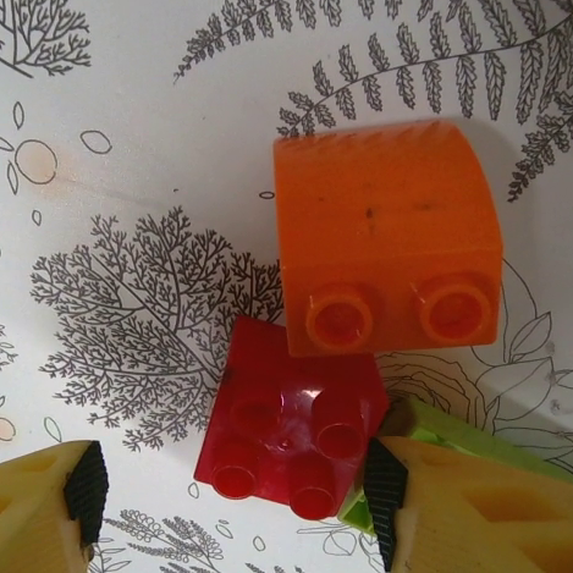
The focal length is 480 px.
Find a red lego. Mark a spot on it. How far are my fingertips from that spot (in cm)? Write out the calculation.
Where the fingertips would meet: pixel (236, 461), depth ~ 9.3 cm
Red lego: pixel (295, 419), depth ~ 9.1 cm
Ahead = object depth - fingertip depth = 9.1 - 9.3 = -0.2 cm
Right of the fingertips ~ 1.1 cm
Down from the fingertips ~ -0.9 cm
Total distance = sqrt(ahead**2 + right**2 + down**2) = sqrt((-0.2)**2 + 1.1**2 + (-0.9)**2) = 1.4 cm
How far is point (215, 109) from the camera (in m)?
0.090
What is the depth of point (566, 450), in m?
0.110
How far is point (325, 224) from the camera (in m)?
0.072
